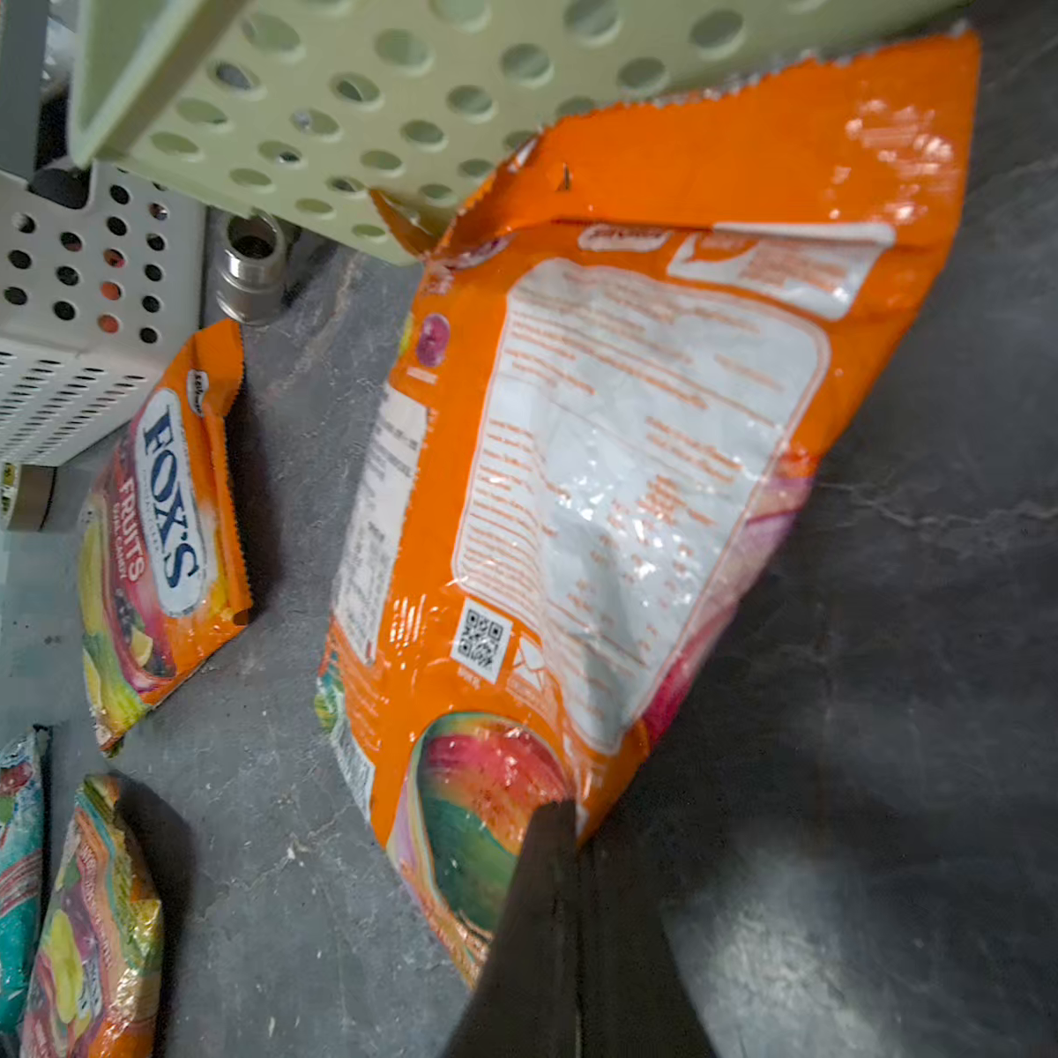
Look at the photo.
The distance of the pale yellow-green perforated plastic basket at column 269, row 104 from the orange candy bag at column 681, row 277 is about ninety-three millimetres.
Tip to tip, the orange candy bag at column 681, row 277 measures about one hundred fifty-six millimetres.
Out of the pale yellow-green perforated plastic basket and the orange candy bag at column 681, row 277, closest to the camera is the orange candy bag.
